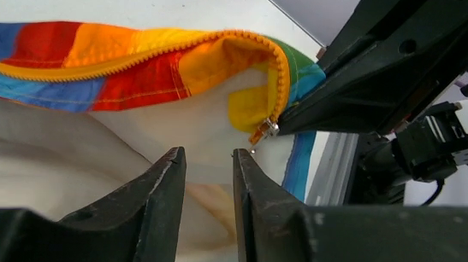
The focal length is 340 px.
To bring the zipper slider at pixel (269, 129) toward the orange zipper teeth at pixel (60, 75), should the gripper drag it leftward in the image? Return JSON. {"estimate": "yes"}
Does nudging the orange zipper teeth at pixel (60, 75) on its right side, as the camera sees it, move it closer or farther, relative to the zipper slider at pixel (269, 129)? Return JSON. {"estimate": "farther"}
